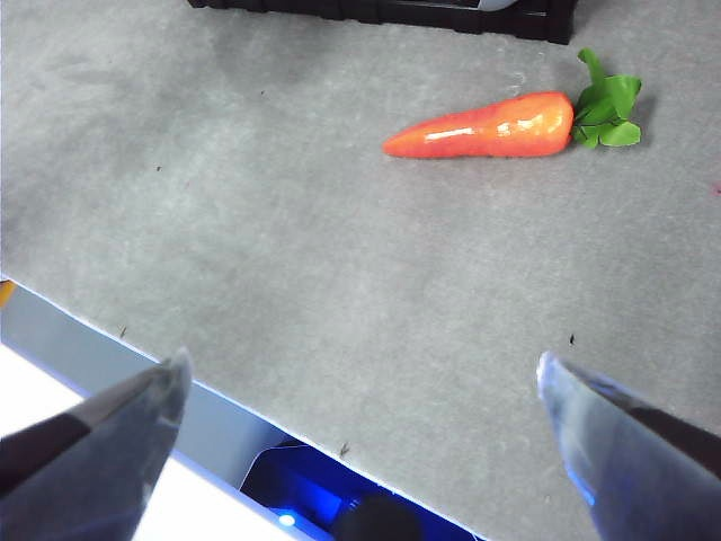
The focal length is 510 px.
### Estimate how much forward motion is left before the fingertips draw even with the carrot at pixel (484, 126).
25.4 centimetres

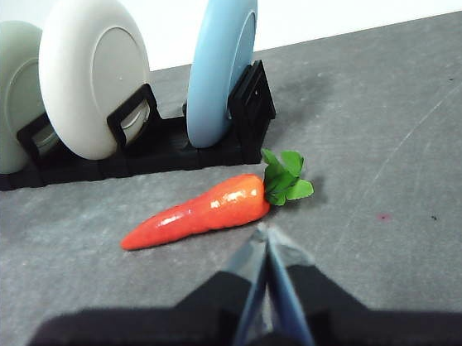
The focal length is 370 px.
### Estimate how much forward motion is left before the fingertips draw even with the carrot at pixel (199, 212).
16.9 centimetres

